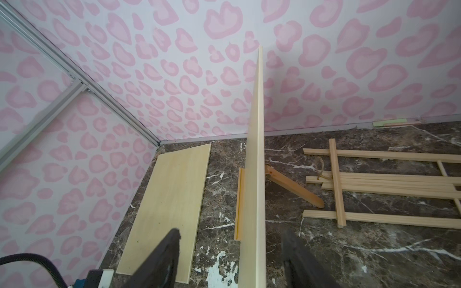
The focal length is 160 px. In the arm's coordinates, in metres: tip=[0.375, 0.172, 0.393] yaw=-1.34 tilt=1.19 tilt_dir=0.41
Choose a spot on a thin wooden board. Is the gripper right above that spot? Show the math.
Thin wooden board: pixel (330, 214)
Going straight down, the gripper lands at: (298, 274)
Error right in the picture ≈ 0.103 m
Error up in the picture ≈ 0.106 m
Picture right, in the arm's axes = (cos(yaw), sin(yaw)) = (cos(-1.34), sin(-1.34)) = (0.229, -0.973)
Picture up, in the arm's axes = (-sin(yaw), cos(yaw)) = (0.973, 0.229)
Move = error right * picture right + error up * picture up = 0.103 * (0.229, -0.973) + 0.106 * (0.973, 0.229) = (0.127, -0.076) m
Target = tip + move = (0.375, 0.172) + (0.127, -0.076) = (0.502, 0.096) m
Distance to move = sqrt(0.127^2 + (-0.076)^2) = 0.148 m
Lined up (within 0.02 m)? 0.148 >= 0.02, so no
